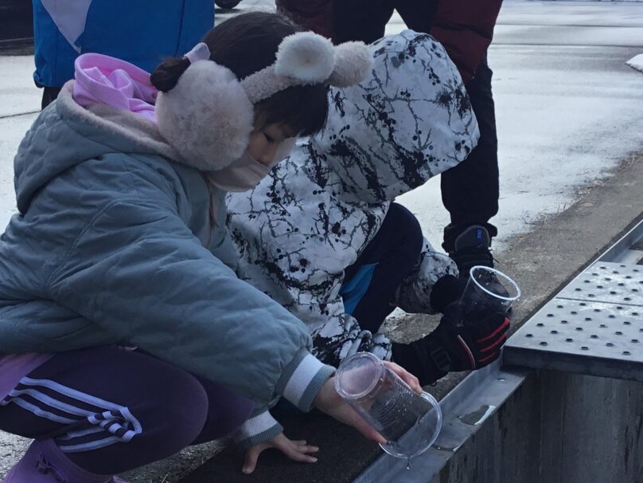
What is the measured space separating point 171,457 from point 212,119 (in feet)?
2.91

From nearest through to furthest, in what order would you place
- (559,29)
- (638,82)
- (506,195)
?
(506,195)
(638,82)
(559,29)

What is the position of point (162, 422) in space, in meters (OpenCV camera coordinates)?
(-0.27, 0.30, 2.09)

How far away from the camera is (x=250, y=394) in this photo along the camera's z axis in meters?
1.90

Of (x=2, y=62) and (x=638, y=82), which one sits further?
(x=2, y=62)

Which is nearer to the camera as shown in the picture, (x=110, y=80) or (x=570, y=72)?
(x=110, y=80)

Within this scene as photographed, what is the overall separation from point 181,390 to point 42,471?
1.00 feet

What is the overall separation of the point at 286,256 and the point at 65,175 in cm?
57

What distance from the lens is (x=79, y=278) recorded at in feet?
6.43

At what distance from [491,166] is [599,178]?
87.4 inches

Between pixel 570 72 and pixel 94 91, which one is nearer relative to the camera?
pixel 94 91

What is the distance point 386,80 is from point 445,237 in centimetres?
97

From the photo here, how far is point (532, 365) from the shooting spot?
281 cm

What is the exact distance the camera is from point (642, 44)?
13.0 metres

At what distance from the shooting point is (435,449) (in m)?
2.40

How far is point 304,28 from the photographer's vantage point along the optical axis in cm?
323

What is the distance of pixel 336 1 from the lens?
10.9 feet

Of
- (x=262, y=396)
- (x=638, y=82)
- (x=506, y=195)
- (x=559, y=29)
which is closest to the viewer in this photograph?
(x=262, y=396)

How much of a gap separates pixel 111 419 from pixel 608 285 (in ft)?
5.53

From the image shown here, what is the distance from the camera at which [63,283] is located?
6.50 ft

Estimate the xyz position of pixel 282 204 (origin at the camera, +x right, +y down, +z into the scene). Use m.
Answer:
(-0.08, -0.07, 2.53)

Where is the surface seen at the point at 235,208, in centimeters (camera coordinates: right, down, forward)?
(-18, -7, 255)

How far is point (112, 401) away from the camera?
2.08 metres
